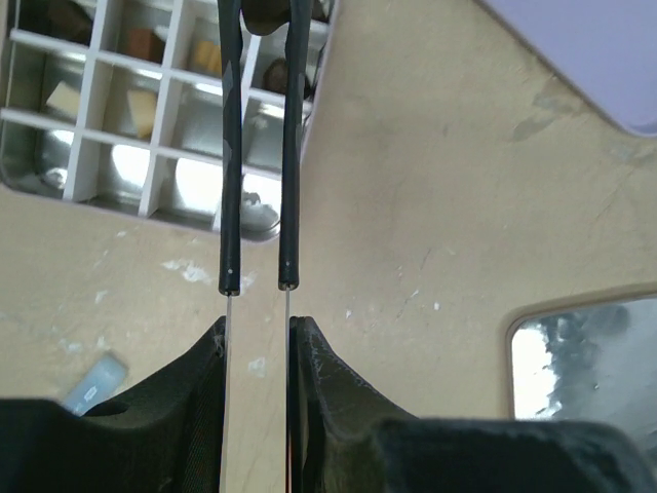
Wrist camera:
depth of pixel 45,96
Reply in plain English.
The range from the camera to pixel 45,96 is 28.2 cm.
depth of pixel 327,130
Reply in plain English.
The range from the camera to pixel 327,130 is 32.4 cm.
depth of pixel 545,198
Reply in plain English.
The range from the camera to pixel 545,198 is 35.8 cm.
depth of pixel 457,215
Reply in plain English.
The range from the camera to pixel 457,215 is 35.0 cm.
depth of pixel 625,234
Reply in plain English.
The range from the camera to pixel 625,234 is 37.3 cm.
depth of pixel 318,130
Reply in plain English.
The range from the camera to pixel 318,130 is 32.3 cm.
